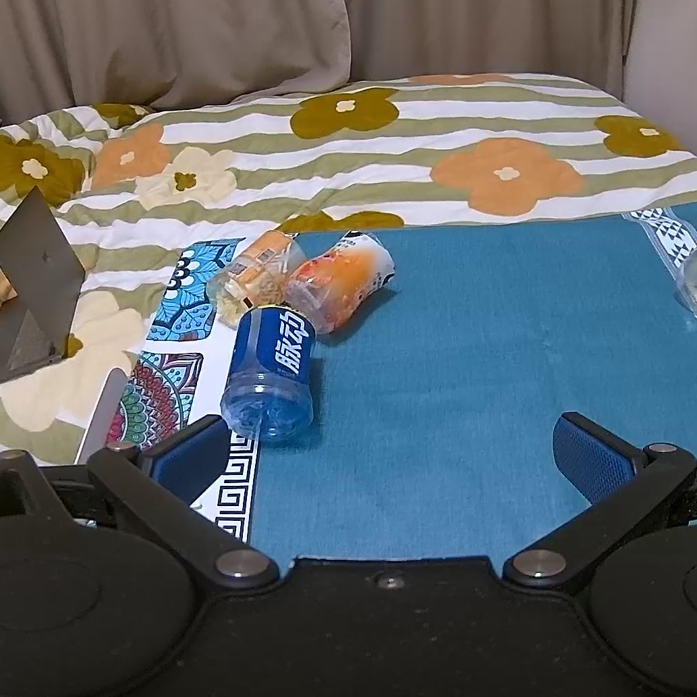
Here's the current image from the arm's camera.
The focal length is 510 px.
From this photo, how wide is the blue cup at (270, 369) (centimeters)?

6cm, roughly.

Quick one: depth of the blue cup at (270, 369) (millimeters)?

The camera is 322mm from the blue cup at (270, 369).

